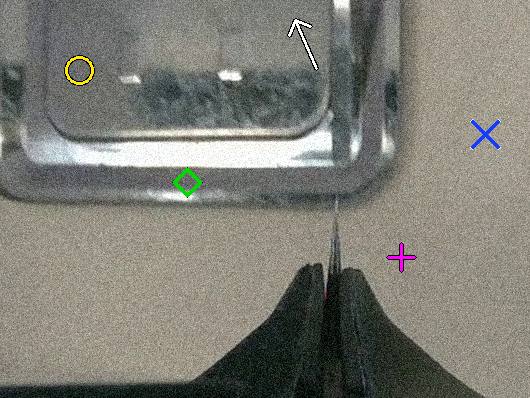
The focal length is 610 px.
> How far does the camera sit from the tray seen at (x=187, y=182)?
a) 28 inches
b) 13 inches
b
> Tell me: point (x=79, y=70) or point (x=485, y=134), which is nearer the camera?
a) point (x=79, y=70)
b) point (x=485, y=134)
b
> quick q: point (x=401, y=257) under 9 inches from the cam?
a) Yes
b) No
b
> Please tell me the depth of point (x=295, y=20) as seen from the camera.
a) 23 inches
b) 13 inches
b
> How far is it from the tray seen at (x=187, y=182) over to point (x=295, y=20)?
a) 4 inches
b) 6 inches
a
